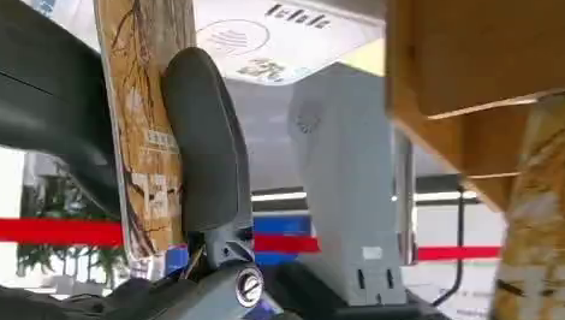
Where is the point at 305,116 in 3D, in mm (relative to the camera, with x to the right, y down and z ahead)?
(55, -115, 1432)

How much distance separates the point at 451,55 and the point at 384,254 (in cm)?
123.5

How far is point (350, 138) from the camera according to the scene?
4.388 ft

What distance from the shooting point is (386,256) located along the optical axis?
1331 millimetres

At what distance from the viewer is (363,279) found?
50.38 inches

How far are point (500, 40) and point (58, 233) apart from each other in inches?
41.63

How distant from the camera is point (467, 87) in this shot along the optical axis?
0.14 meters

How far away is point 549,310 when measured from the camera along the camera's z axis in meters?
0.10

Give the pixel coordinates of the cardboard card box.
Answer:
(529, 1)

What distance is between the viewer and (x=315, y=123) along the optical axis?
140.2 cm

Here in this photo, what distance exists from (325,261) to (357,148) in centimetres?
29.1

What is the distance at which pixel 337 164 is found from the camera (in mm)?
1325

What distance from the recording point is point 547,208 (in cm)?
10.8

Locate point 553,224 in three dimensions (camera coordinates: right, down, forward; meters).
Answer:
(0.050, 0.012, 0.105)

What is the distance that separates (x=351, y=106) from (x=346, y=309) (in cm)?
49.8
